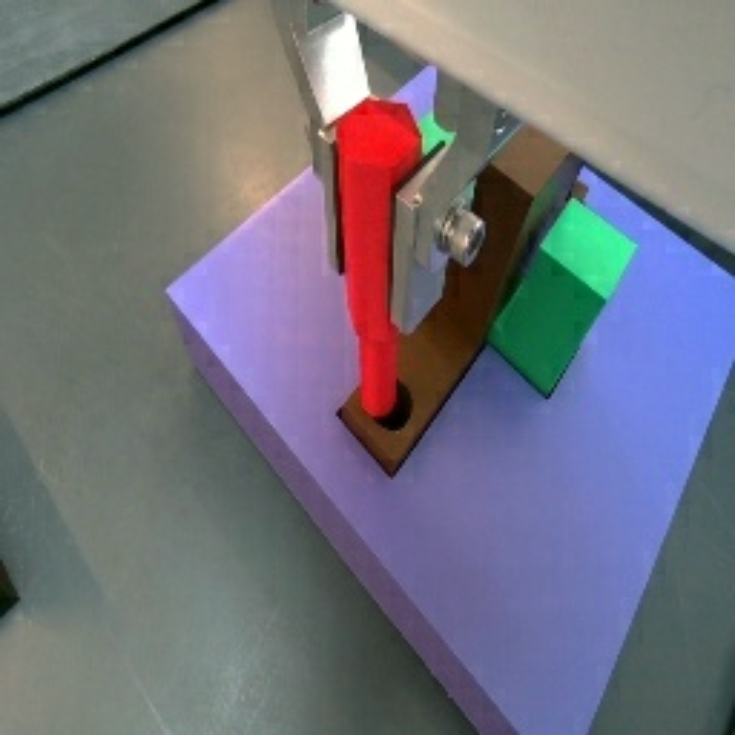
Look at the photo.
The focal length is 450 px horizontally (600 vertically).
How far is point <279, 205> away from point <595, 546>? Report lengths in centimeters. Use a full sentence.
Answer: Point <595, 546> lies at a distance from point <279, 205> of about 20.3 centimeters.
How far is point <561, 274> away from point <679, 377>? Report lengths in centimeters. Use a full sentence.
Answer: Point <679, 377> lies at a distance from point <561, 274> of about 9.9 centimeters.
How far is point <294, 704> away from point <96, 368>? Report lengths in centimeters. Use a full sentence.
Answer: Point <96, 368> lies at a distance from point <294, 704> of about 18.3 centimeters.
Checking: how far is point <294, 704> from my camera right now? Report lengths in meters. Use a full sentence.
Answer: Seen from the camera, point <294, 704> lies at a depth of 0.205 meters.
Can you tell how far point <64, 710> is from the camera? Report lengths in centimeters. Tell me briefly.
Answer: Point <64, 710> lies at roughly 19.8 centimeters from the camera.
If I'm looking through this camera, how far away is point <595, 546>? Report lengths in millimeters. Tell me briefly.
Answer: Point <595, 546> appears at a camera distance of 188 millimeters.
